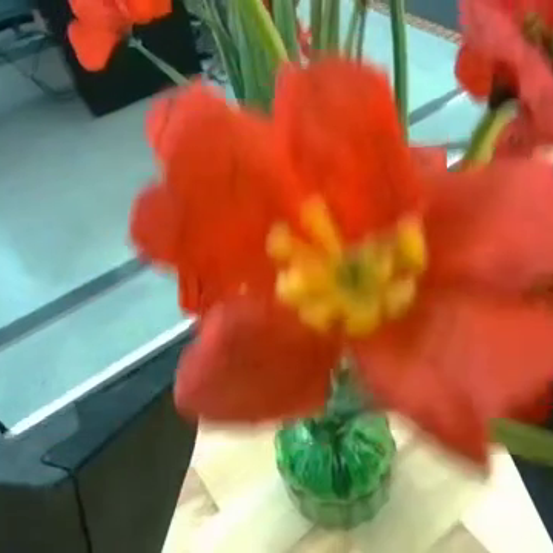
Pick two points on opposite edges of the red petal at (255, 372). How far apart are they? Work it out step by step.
Real size ≈ 1.8 cm
Opposite edges: (241, 421), (274, 307)
Apparent size = √((274 - 241)² + (421 - 307)²) = 119 px
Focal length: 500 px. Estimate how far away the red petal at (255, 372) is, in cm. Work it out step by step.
Distance from the camera = focal length × real size / apparent size = 500 × 1.8 / 119 = 7.6 cm
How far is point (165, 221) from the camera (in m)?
0.070
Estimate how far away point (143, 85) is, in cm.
242.2
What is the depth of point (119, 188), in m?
2.005
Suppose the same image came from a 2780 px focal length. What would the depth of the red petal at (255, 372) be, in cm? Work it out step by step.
Distance from the camera = focal length × real size / apparent size = 2780 × 1.8 / 119 = 42.1 cm
